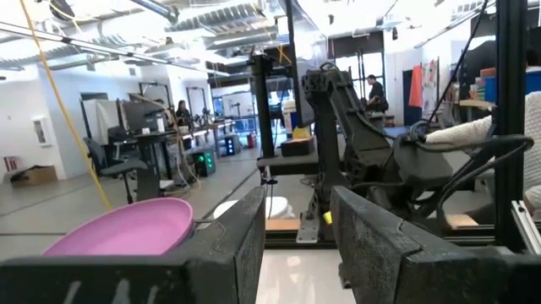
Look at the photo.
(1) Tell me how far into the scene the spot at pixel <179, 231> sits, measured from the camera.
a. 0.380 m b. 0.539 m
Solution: a
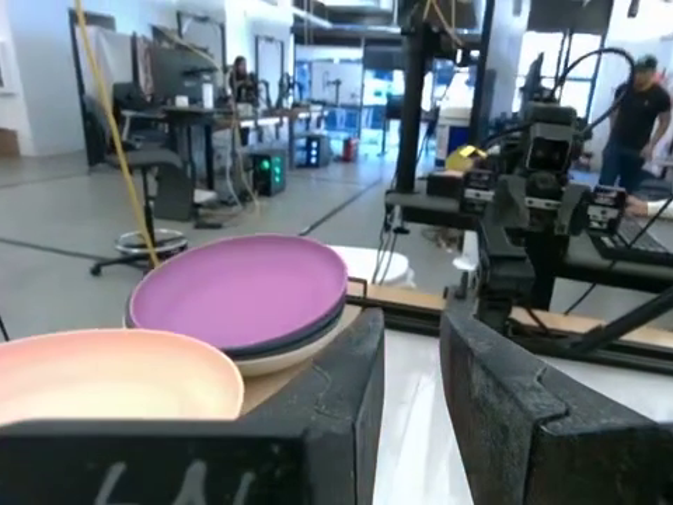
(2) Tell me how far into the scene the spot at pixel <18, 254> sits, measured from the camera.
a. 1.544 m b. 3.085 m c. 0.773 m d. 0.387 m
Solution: b
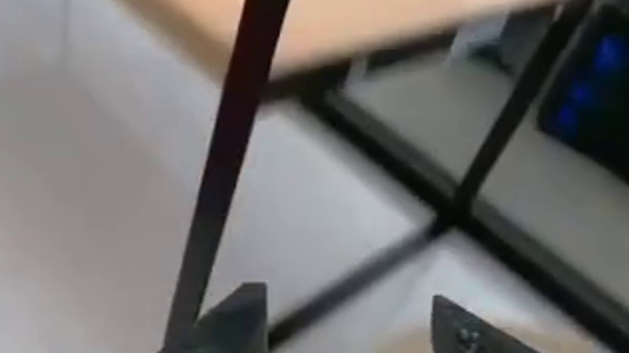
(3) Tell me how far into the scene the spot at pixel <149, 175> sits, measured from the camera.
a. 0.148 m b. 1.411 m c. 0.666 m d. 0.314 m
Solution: d
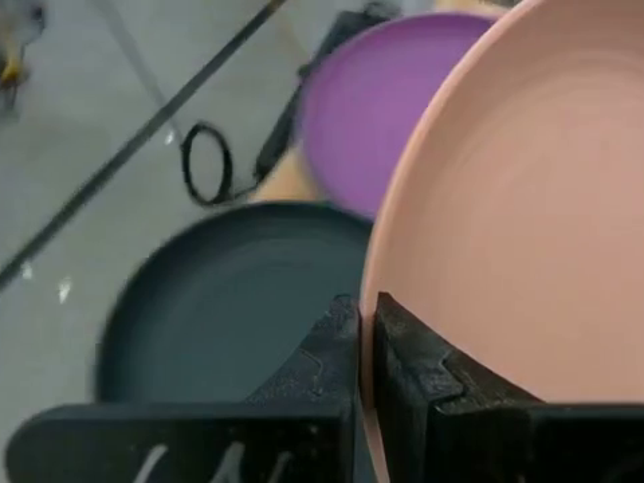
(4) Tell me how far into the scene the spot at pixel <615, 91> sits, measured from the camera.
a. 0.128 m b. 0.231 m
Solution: a
